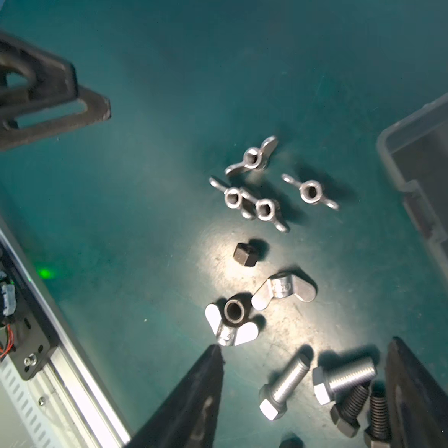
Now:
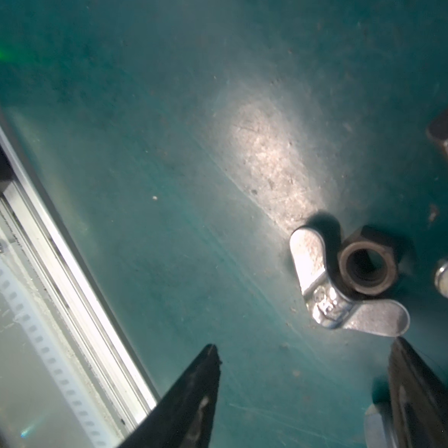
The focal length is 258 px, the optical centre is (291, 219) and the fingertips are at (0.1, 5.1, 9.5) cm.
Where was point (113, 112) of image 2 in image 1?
[121, 284]
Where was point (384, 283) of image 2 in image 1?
[242, 315]
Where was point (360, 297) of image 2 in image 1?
[236, 325]
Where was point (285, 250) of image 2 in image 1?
[206, 319]
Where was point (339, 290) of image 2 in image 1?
[228, 325]
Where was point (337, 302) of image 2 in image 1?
[228, 331]
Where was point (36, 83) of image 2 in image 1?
[80, 283]
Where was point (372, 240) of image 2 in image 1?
[231, 298]
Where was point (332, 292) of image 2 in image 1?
[225, 328]
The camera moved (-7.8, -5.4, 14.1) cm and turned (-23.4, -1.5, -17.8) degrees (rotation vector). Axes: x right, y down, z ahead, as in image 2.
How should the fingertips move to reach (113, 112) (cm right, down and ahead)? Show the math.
Same point in image 1: (121, 284)
Lens distortion: small
Without the rotation = (121, 284) rotated by (23.4, 1.5, 17.8) degrees = (131, 124)
Disparity in x = 131 - 113 = 18 px
Pixels from centre = 131 - 291 = -160 px
Depth = (focal length * move right - pixels from centre * move ahead) / disparity = (258 * (-7.8) - (-160) * 14.1) / 18 = (-2012.4 - (-2256)) / 18 = 243.6 / 18 = 13.5 cm
Right of the camera ≈ -9.4 cm
Down from the camera ≈ -5.2 cm
Offset = (right, down, depth) - fingertips = (-9.4, -5.2, 13.5) - (0.1, 5.1, 9.5) = (-9.5, -10.3, 4.0) cm
Would closing now pinch that exact spot? no
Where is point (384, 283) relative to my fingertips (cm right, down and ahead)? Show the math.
Same point in image 1: (242, 315)
Lens distortion: small
Without the rotation = (242, 315) rotated by (23.4, 1.5, 17.8) degrees = (242, 190)
Disparity in x = 242 - 384 = -142 px
Pixels from centre = 242 - 291 = -49 px
Depth = (focal length * move right - pixels from centre * move ahead) / disparity = (258 * (-7.8) - (-49) * 14.1) / (-142) = (-2012.4 - (-690.9)) / (-142) = -1321.5 / (-142) = 9.3 cm
Right of the camera = (x - centre x) * depth / focal length = (384 - 291) * 9.3 / 258 = 3.4 cm
Down from the camera = (y - centre y) * depth / focal length = (283 - 219) * 9.3 / 258 = 2.3 cm
Offset = (right, down, depth) - fingertips = (3.4, 2.3, 9.3) - (0.1, 5.1, 9.5) = (3.3, -2.8, -0.2) cm
Would closing now pinch that exact spot? no
